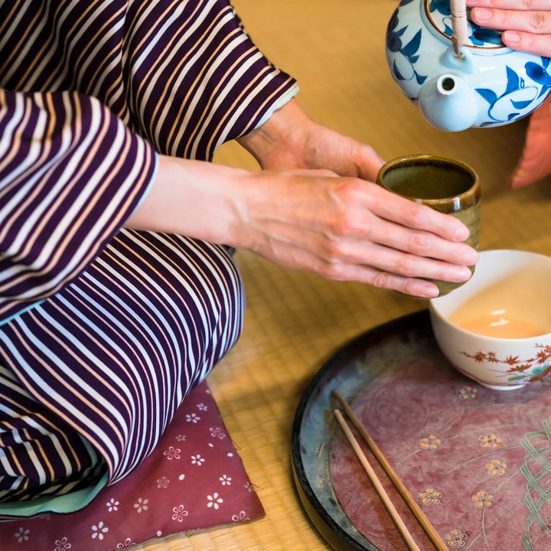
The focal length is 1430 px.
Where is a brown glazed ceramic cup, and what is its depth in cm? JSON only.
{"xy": [438, 191], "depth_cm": 101.5}
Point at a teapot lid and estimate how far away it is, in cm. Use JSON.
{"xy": [445, 19], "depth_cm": 102.4}
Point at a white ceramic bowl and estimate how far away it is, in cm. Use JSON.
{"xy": [510, 318], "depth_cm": 119.5}
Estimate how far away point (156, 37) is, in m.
1.106
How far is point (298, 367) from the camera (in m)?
1.201
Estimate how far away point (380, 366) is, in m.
1.182
